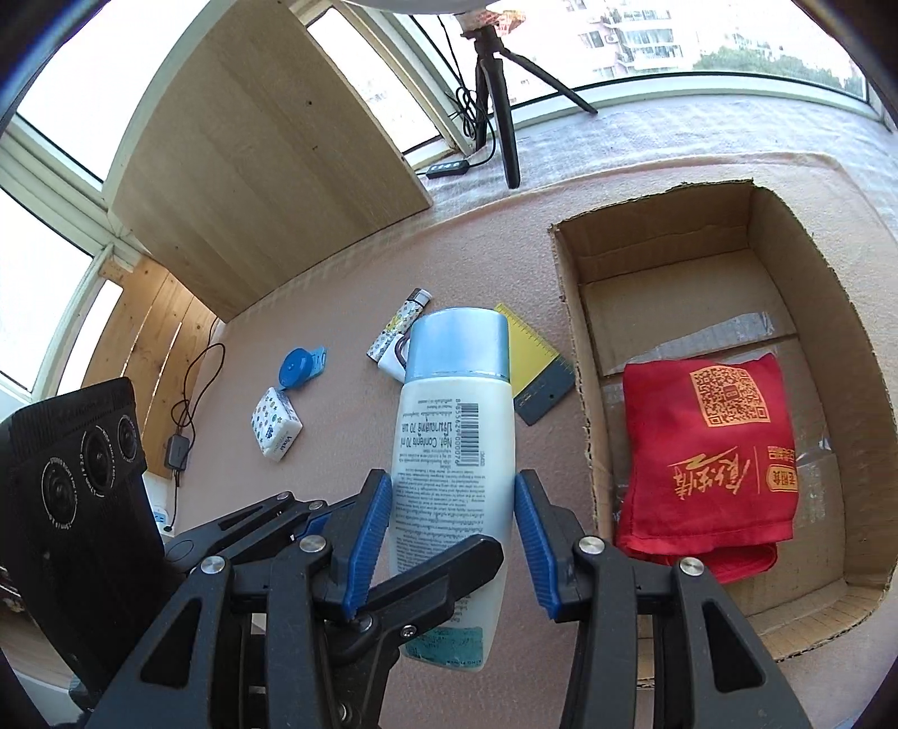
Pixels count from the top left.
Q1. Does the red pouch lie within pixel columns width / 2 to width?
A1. yes

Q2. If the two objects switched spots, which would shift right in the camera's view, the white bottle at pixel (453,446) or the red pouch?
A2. the white bottle

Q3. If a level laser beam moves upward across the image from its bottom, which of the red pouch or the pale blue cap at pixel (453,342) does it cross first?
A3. the red pouch

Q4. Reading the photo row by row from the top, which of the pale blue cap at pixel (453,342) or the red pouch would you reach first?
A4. the pale blue cap

